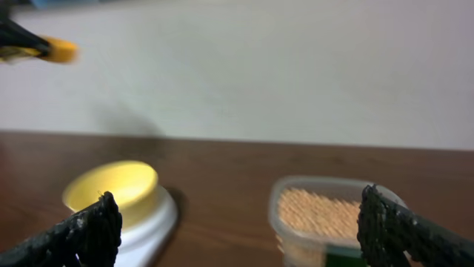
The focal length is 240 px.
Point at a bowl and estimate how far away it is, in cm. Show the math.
Location: (127, 177)
Opposite edges: (79, 176), (158, 205)
Apparent size = √((158 − 79)² + (205 − 176)²) = 84 px
Physical size ≈ 12.8 cm
Depth = focal length × physical size ÷ apparent size = 240 × 12.8 ÷ 84 = 36.6 cm
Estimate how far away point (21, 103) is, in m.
0.78
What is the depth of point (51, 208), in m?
0.44
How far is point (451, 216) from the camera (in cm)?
34.6
